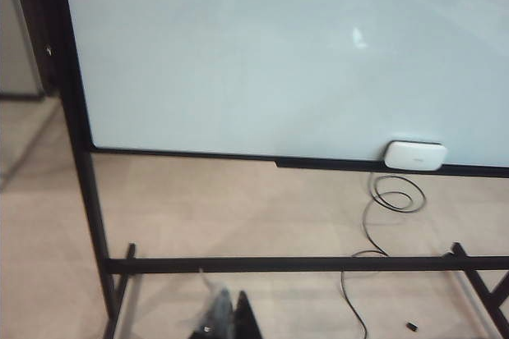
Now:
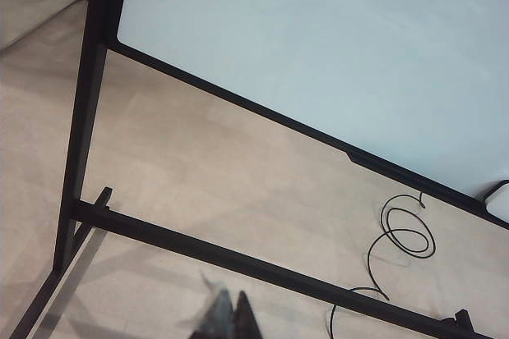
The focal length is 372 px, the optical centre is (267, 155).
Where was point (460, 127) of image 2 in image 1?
[337, 118]
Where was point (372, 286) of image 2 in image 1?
[374, 248]
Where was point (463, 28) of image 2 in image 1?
[301, 62]
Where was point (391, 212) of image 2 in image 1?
[378, 181]
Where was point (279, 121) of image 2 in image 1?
[218, 156]
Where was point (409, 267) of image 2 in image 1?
[404, 222]
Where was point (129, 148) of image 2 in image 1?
[140, 207]
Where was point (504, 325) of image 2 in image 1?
[505, 244]
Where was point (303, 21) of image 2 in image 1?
[202, 92]
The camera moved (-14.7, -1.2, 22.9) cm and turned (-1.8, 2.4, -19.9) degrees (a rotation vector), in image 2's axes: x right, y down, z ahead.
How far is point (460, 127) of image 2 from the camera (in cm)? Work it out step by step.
In image 1: (337, 118)
Lens distortion: small
Corrected for the turn = (337, 118) rotated by (1.8, -2.4, 19.9) degrees = (332, 130)
Disparity in x = 332 - 460 = -128 px
Pixels from centre = 332 - 267 = 65 px
Depth = (focal length * move right - pixels from centre * move ahead) / disparity = (372 * (-14.7) - 65 * 22.9) / (-128) = (-5468.4 - 1488.5) / (-128) = -6956.9 / (-128) = 54.4 cm
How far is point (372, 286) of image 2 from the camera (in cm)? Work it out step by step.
In image 1: (374, 248)
Lens distortion: small
Corrected for the turn = (374, 248) rotated by (1.8, -2.4, 19.9) degrees = (322, 263)
Disparity in x = 322 - 372 = -50 px
Pixels from centre = 322 - 267 = 55 px
Depth = (focal length * move right - pixels from centre * move ahead) / disparity = (372 * (-14.7) - 55 * 22.9) / (-50) = (-5468.4 - 1259.5) / (-50) = -6727.9 / (-50) = 134.6 cm
